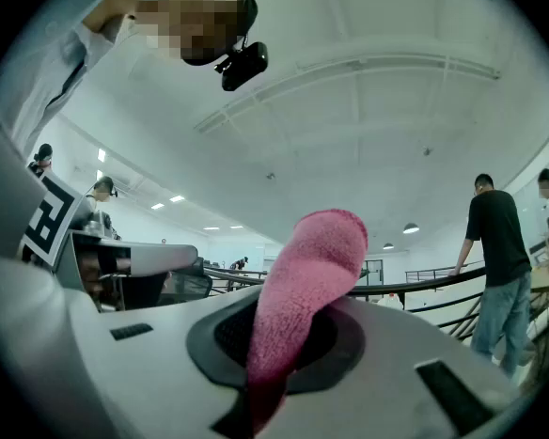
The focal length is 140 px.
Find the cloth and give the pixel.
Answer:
(307, 268)

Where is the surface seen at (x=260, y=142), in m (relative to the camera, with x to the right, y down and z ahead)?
(-0.302, -1.659, 2.814)

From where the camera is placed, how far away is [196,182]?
2.613 metres

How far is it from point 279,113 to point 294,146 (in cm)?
82.6

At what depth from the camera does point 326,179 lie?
3.713 m

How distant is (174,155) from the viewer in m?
2.160

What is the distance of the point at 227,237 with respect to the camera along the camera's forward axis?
8.146m

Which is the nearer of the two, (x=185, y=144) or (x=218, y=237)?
(x=185, y=144)

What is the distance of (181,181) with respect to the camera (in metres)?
2.382

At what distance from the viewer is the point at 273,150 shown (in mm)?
3019

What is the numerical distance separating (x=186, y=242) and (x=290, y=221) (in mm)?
6032

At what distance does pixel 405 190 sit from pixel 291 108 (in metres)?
4.131

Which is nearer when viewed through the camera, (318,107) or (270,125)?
(318,107)

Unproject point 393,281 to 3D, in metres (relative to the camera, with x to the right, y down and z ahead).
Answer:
(6.014, 3.227, 5.611)

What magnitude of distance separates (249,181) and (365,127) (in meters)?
2.982

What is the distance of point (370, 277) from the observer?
6.474m

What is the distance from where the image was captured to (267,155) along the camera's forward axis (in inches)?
124.86

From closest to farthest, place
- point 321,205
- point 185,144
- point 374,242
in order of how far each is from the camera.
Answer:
1. point 185,144
2. point 321,205
3. point 374,242
